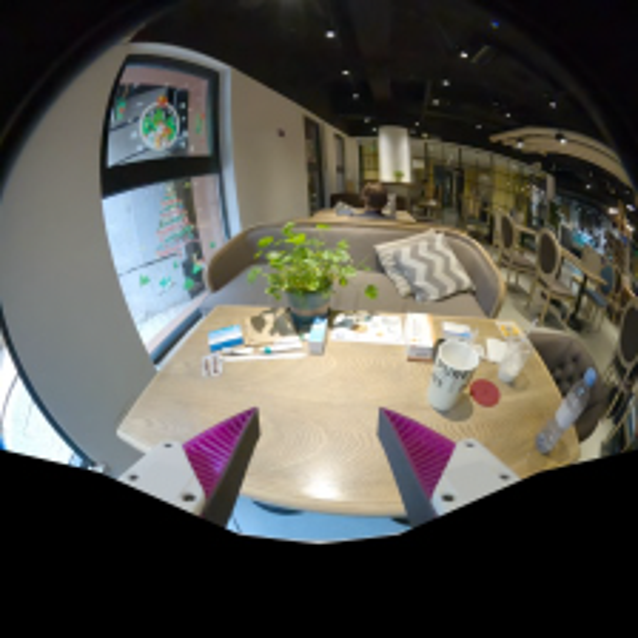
From this vantage point, how far off is the point at (422, 243)?
Options: 9.6 m | 1.4 m | 2.7 m | 5.1 m
-> 1.4 m
Which is nearer to us in this shot, the point at (346, 525) or the point at (400, 283)?
Options: the point at (400, 283) | the point at (346, 525)
-> the point at (346, 525)
Which of the point at (169, 391) and the point at (454, 212) is the camera farther from?
Options: the point at (169, 391) | the point at (454, 212)
-> the point at (454, 212)
